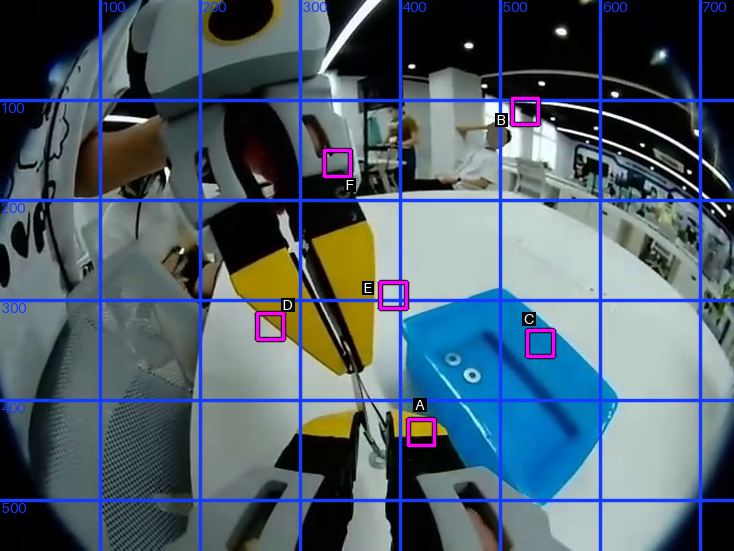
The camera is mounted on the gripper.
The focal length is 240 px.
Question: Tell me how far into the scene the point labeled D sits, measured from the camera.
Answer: about 10.6 inches

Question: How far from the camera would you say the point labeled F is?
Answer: about 3.1 inches

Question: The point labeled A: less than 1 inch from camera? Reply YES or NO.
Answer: NO

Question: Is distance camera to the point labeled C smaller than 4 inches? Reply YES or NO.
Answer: NO

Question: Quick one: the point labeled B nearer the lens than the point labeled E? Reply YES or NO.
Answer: NO

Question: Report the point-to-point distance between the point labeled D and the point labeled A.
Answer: about 9.3 inches

